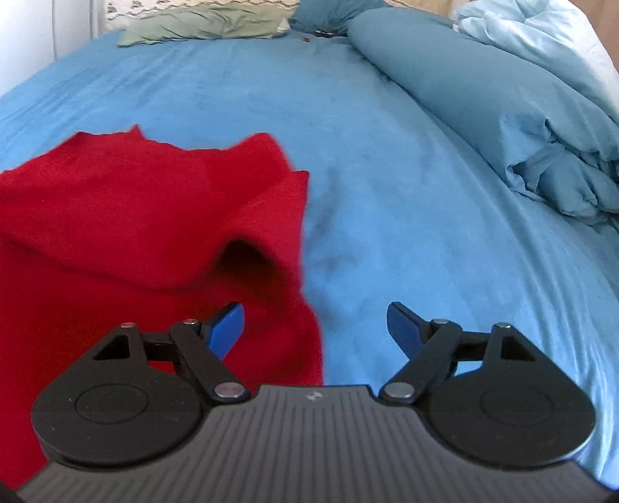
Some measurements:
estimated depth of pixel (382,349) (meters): 0.168
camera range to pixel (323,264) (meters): 0.208
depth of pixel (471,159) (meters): 0.361
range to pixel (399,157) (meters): 0.341
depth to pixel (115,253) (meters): 0.171
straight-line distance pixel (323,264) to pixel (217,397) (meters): 0.157
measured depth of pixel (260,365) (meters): 0.146
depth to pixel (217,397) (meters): 0.055
